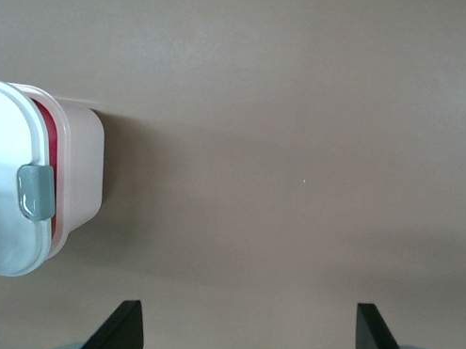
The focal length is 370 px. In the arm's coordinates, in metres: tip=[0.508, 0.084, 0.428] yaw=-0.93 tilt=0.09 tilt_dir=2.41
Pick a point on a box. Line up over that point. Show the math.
Box: at (72, 180)
Spot straight below the gripper: (292, 181)
Gap right in the picture ~ -0.287 m
Gap up in the picture ~ 0.020 m
Picture right, in the arm's axes = (cos(yaw), sin(yaw)) = (cos(-0.93), sin(-0.93)) = (0.598, -0.802)
Picture up, in the arm's axes = (-sin(yaw), cos(yaw)) = (0.802, 0.598)
Move = gap right * picture right + gap up * picture up = -0.287 * (0.598, -0.802) + 0.020 * (0.802, 0.598) = (-0.156, 0.242) m
Goal = tip + move = (0.508, 0.084) + (-0.156, 0.242) = (0.352, 0.326) m
Length of the move = sqrt((-0.156)**2 + 0.242**2) = 0.288 m
Lined up to begin with (within 0.02 m)? 0.288 >= 0.02, so no
